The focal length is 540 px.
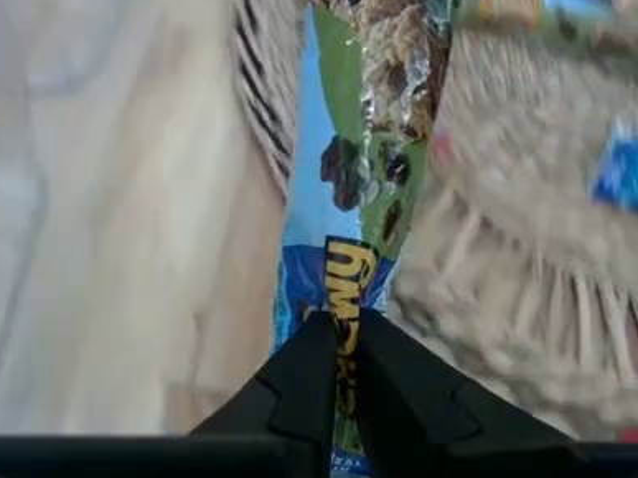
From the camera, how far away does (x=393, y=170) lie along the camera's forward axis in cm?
10.7

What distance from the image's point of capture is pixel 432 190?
0.227m

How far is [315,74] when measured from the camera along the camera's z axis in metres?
0.111

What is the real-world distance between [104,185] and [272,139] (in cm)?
7.0

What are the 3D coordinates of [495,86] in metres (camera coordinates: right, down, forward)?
(0.087, -0.075, 0.267)

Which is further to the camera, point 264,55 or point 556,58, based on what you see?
point 556,58

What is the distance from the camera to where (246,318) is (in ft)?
0.624

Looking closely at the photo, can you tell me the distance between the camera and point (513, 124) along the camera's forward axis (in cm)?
25.9

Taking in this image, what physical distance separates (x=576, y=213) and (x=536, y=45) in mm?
99

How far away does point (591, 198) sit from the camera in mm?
249

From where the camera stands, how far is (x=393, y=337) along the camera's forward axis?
0.298 ft

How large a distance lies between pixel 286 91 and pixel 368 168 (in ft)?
0.468

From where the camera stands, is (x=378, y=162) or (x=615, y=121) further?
(x=615, y=121)

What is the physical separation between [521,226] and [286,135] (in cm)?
10.8

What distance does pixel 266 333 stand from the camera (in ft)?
0.622

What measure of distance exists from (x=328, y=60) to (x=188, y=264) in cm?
10.9

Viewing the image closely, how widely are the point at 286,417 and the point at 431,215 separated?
16.8cm

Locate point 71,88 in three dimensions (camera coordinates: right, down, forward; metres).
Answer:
(-0.103, -0.063, 0.217)

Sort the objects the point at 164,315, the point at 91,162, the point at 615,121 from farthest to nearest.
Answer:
the point at 615,121, the point at 91,162, the point at 164,315

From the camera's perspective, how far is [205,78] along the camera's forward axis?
0.777ft

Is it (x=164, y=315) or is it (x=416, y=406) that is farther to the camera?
(x=164, y=315)

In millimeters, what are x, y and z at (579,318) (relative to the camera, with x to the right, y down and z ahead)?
(104, 32, 217)

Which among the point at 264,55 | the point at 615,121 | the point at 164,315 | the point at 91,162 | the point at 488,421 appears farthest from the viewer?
the point at 615,121
